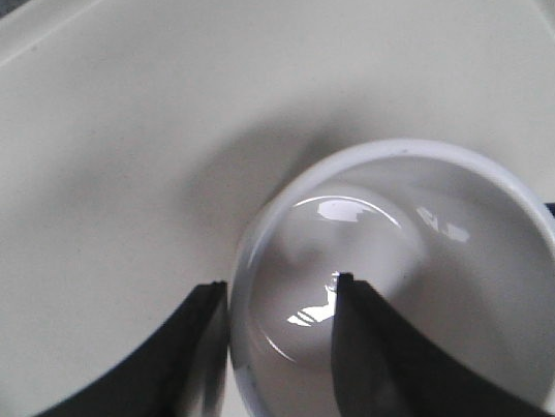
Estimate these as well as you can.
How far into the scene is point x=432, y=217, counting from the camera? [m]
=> 0.181
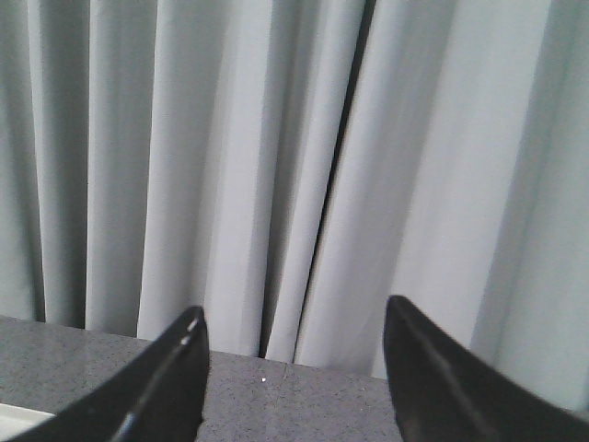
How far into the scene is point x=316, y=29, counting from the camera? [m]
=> 0.596
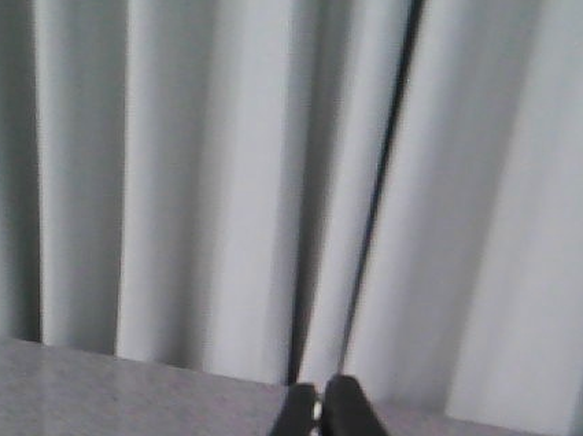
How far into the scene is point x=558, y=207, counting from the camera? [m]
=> 0.638
